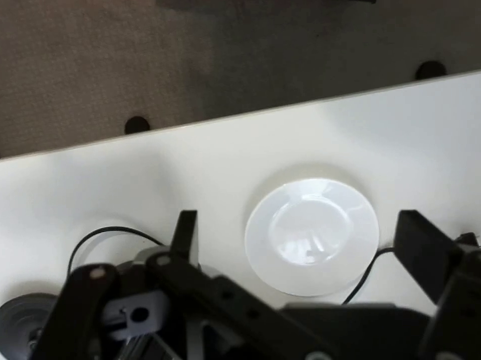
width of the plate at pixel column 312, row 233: 17 cm
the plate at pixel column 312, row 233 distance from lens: 47 cm
